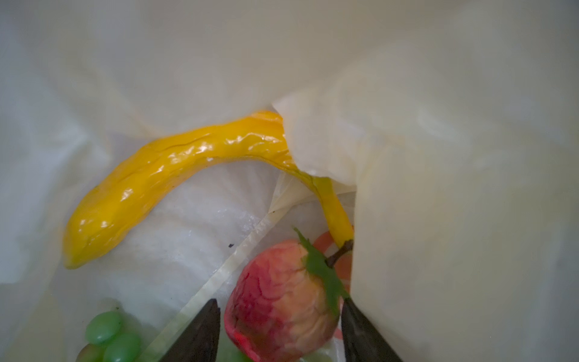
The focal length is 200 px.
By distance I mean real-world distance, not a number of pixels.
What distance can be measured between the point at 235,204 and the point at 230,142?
4.3 centimetres

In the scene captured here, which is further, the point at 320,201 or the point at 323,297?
the point at 320,201

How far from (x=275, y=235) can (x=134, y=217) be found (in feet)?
0.293

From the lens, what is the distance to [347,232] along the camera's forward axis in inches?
4.86

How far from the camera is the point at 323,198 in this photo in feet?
0.406

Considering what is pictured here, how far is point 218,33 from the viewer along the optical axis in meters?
0.149

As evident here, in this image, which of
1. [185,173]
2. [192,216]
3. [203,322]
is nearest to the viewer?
[203,322]

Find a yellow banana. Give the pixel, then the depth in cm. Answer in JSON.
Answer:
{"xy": [175, 169], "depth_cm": 11.9}

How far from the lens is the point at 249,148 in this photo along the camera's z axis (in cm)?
11.7

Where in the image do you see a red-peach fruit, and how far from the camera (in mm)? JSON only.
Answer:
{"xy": [266, 319], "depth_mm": 91}

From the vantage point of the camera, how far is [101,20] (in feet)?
0.538

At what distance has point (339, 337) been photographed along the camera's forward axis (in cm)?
12.3

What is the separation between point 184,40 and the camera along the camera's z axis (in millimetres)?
153

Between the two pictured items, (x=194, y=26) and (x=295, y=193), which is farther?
(x=194, y=26)

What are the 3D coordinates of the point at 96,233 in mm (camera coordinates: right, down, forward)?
(-110, 23, 122)

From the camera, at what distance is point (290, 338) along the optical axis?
0.291ft

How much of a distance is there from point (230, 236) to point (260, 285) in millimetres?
53

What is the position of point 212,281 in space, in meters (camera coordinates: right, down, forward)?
(-0.047, 0.058, 0.141)

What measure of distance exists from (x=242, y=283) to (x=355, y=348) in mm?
55
